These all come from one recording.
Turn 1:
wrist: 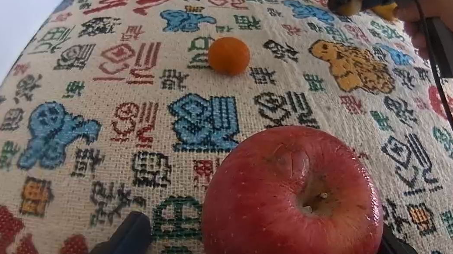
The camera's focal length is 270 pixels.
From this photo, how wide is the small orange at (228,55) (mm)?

31 millimeters

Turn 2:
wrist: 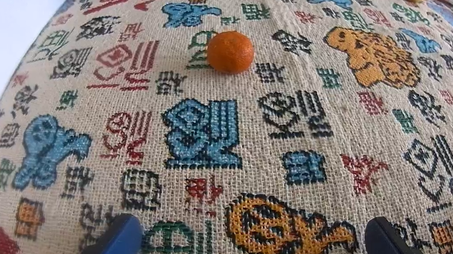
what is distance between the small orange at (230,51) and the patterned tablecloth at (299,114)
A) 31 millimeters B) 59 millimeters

B

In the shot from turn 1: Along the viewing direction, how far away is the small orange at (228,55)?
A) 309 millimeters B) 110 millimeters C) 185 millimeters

C

